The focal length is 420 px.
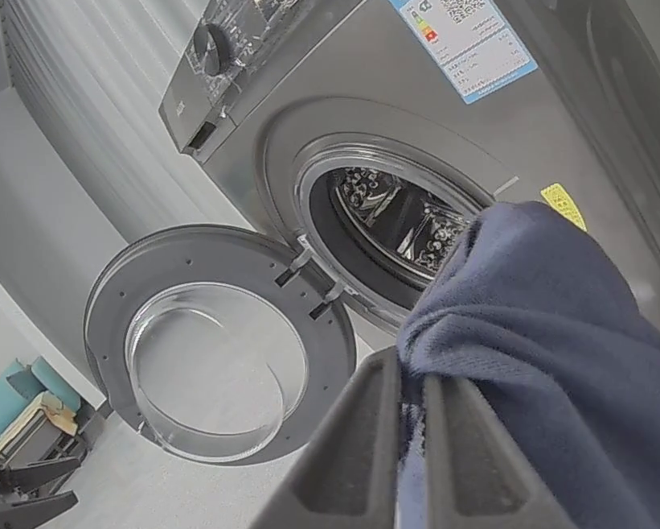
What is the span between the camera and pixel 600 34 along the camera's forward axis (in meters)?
0.302

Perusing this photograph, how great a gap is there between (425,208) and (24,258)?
406.2cm

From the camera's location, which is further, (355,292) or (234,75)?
(355,292)

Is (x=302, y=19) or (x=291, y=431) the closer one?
(x=302, y=19)

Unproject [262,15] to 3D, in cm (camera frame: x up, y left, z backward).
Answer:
(22.2, 7.0, -33.9)

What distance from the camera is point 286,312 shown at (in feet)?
2.270

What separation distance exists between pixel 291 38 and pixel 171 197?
218.7cm

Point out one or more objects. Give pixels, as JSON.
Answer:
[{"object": "cloth", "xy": [592, 419]}]

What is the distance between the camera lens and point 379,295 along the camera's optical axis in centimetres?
66.4

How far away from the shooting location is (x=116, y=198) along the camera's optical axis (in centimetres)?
325.1

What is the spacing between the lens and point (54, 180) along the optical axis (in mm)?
3745

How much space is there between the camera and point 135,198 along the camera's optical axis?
9.362ft

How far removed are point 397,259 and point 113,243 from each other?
3.894m

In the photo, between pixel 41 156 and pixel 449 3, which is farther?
pixel 41 156

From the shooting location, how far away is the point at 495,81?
26.3 centimetres

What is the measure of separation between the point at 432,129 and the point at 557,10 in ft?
0.484

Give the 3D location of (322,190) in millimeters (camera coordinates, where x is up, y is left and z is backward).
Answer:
(104, 11, -596)

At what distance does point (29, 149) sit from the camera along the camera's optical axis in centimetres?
364.4
